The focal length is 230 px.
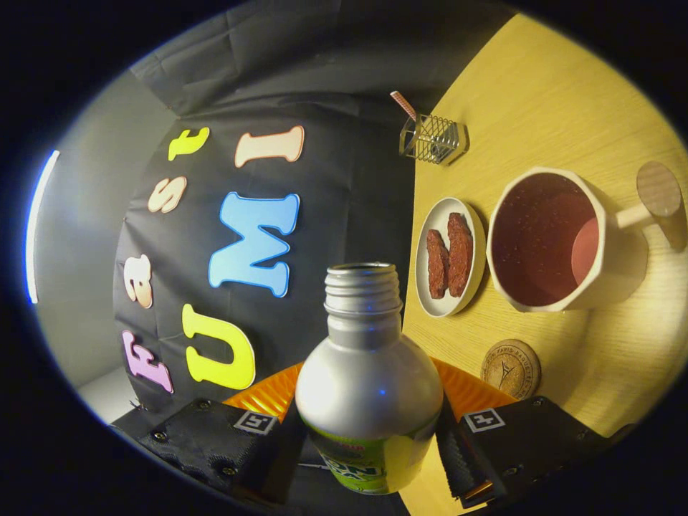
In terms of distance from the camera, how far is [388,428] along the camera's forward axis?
6.4 centimetres

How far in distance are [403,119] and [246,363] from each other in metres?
1.095

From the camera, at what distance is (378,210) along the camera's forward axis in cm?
66.9

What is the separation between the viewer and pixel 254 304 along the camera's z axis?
631 mm

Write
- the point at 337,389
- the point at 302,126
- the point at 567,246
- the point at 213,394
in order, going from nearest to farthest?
1. the point at 337,389
2. the point at 567,246
3. the point at 213,394
4. the point at 302,126

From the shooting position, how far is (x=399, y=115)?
73.0 cm

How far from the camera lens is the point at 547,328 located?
0.408 ft

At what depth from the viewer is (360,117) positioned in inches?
28.82

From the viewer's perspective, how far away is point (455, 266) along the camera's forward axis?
0.917ft

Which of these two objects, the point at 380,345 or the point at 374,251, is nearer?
the point at 380,345

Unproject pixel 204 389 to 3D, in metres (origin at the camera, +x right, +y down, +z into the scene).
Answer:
(-0.510, 0.510, 0.586)

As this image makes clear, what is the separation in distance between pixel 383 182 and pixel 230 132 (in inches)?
26.85

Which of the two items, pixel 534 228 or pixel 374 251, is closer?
pixel 534 228

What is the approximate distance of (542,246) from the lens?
108 millimetres

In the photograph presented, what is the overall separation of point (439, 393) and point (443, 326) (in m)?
0.254

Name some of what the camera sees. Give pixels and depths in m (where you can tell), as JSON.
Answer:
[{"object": "cream cup", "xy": [547, 240], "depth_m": 0.107}, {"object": "small white oval dish", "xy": [450, 256], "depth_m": 0.300}, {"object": "wire holder", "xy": [432, 138]}, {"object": "round cork coaster", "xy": [511, 368], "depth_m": 0.148}, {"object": "silver metal bottle", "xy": [368, 380], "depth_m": 0.074}, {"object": "wooden table", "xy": [552, 93]}]

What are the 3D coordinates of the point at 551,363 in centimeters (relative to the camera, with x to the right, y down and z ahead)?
(15.7, 9.3, 10.8)
